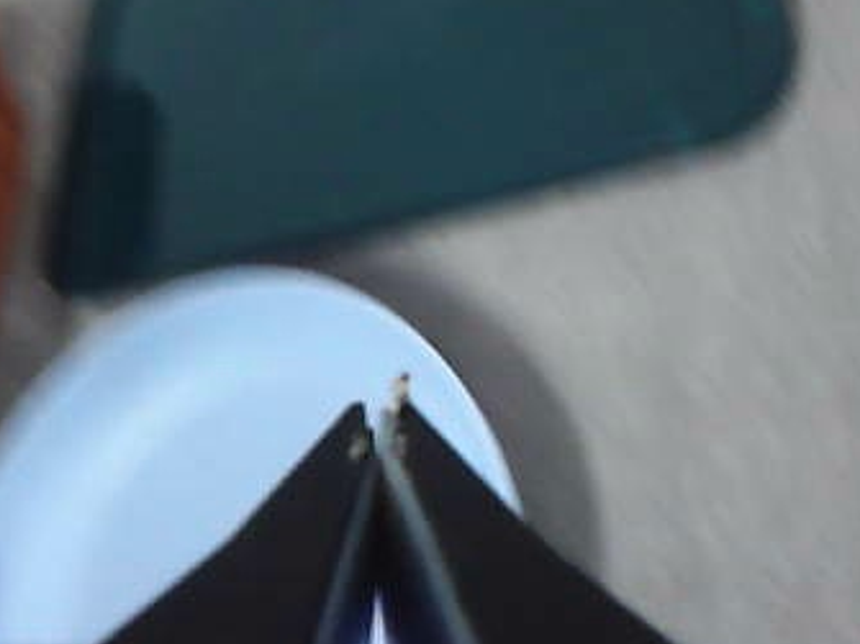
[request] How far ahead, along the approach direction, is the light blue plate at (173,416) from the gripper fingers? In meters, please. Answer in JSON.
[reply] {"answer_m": 0.219}
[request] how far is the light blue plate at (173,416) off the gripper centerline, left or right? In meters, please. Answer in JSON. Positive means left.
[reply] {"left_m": 0.067}
